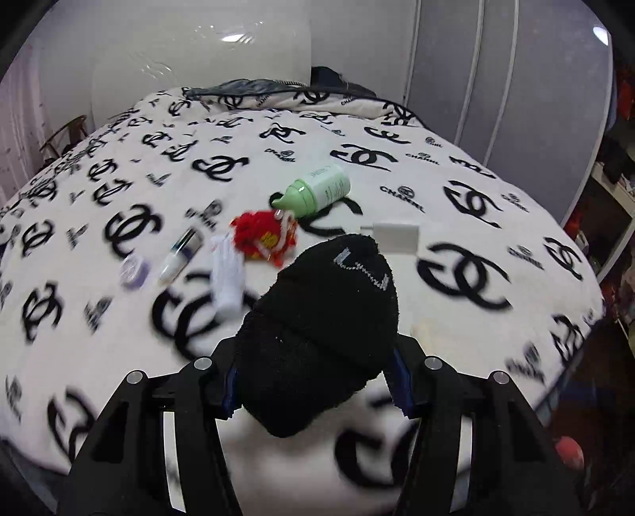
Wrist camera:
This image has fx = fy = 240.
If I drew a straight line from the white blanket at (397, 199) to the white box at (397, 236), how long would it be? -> 3.6in
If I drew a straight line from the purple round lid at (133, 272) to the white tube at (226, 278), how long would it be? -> 4.4in
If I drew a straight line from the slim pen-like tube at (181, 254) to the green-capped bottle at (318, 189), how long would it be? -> 6.6in
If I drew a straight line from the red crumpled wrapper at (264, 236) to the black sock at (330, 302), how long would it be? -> 6.4in
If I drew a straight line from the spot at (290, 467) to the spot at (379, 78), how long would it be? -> 102.3in
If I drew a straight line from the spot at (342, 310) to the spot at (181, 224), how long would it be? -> 10.5in
